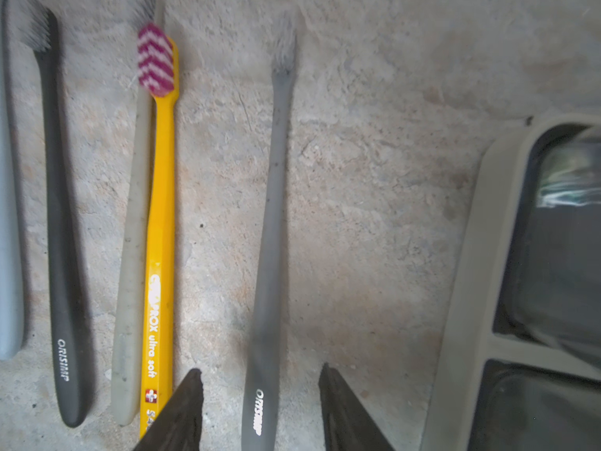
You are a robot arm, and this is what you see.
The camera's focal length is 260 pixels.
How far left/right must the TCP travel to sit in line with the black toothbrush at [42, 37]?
left: 10.3 cm
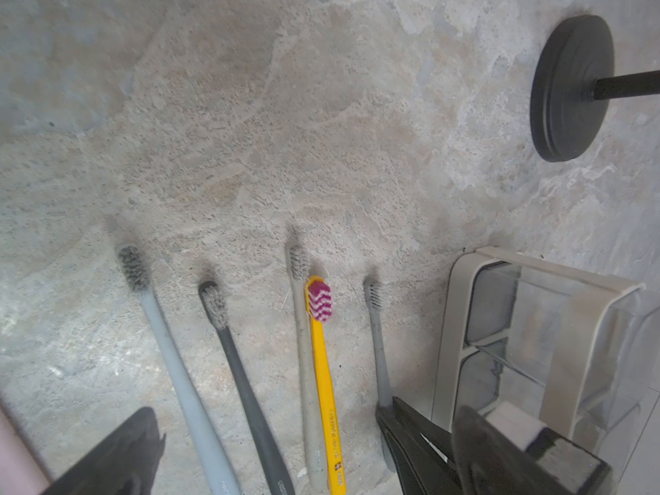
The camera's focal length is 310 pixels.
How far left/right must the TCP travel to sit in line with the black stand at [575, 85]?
right: 22.6 cm
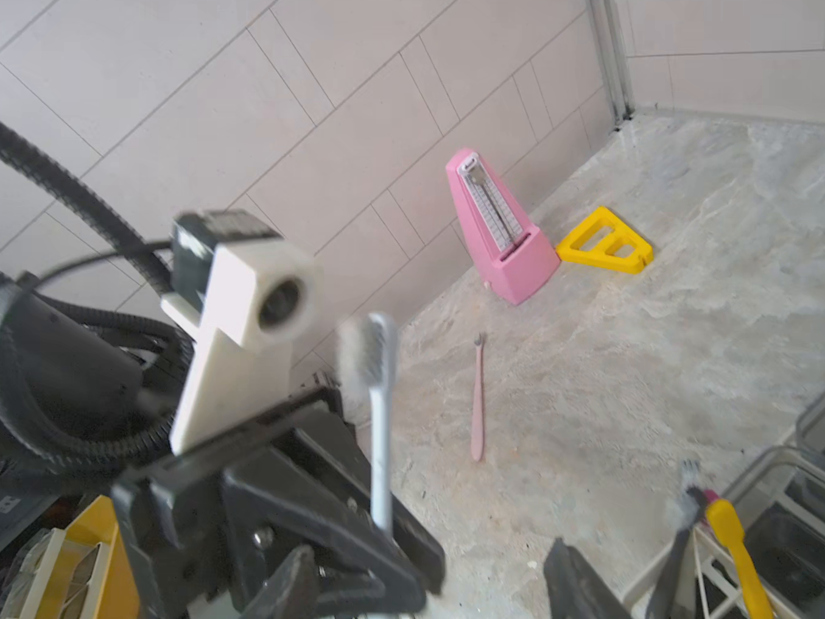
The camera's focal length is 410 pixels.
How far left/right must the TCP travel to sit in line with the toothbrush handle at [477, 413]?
right: 5.5 cm
